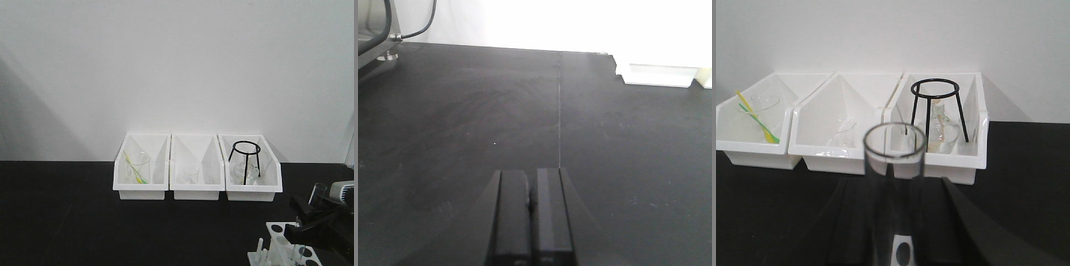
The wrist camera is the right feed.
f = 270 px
Q1. As seen in the photo, which lies farther from the camera: the rack at (928, 118) or the test tube at (894, 160)?
A1. The rack

Q2. Out of the surface at (973, 153) and the surface at (1036, 64), which is closer in?
A2. The surface at (973, 153)

Q3. The surface at (833, 126) further away than the surface at (828, 179)?
A3. Yes

Q4. Where along the depth axis is the surface at (869, 95), counting from the camera? Measure in inches.
A4. 24.3 inches

